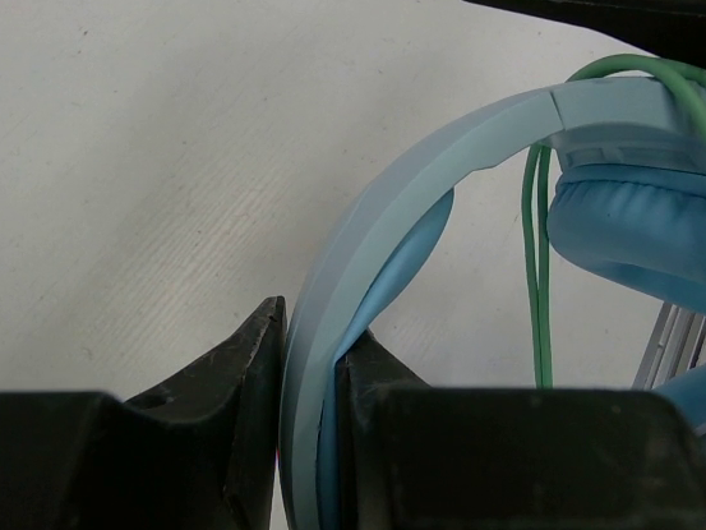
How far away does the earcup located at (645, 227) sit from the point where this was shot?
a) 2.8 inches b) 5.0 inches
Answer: b
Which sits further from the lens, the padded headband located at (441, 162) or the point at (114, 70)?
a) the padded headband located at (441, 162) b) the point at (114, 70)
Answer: b
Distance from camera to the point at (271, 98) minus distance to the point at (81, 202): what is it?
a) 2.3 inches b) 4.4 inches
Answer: a
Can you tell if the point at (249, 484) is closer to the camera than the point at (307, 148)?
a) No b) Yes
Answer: b
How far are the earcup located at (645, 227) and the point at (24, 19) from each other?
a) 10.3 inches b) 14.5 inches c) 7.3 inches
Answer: b
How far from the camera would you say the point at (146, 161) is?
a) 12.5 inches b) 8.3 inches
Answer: a
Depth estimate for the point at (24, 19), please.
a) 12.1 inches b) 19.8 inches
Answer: a
